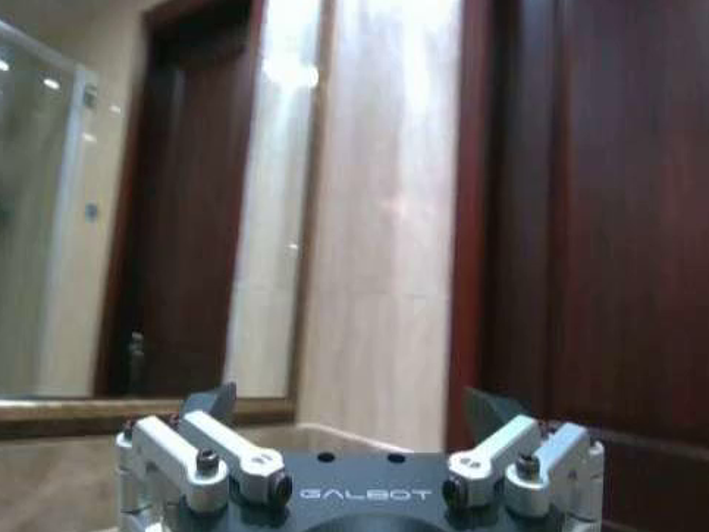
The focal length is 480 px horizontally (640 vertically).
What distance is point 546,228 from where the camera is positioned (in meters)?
1.087

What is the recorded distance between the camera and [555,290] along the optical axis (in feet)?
3.481

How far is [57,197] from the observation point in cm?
199.0

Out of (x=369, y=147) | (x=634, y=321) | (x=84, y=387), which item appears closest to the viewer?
(x=634, y=321)

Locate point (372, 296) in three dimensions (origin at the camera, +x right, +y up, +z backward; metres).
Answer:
(0.043, -0.054, -1.183)

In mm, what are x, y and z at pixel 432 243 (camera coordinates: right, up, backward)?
(180, 41, -1122)

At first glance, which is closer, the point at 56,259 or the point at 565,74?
the point at 565,74

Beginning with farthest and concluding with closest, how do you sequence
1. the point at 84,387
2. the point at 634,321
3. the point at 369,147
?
the point at 84,387 → the point at 369,147 → the point at 634,321

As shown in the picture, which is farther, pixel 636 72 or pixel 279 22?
pixel 279 22

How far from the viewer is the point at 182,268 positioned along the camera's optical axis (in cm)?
162.8

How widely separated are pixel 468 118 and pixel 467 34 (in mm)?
159

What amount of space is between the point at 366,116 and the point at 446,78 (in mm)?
224

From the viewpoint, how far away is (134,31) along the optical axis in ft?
6.199

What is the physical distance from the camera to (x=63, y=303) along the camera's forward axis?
1888 mm

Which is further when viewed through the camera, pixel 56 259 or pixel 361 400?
pixel 56 259

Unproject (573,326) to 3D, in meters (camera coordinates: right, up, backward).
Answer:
(0.458, -0.094, -1.032)

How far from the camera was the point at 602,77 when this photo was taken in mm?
1069

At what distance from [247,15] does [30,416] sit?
1222 mm

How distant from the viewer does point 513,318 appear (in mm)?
1097

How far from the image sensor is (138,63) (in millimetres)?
1837

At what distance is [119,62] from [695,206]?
1.982 metres

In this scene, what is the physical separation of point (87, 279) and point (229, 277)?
765 mm

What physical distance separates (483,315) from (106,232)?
142.6cm
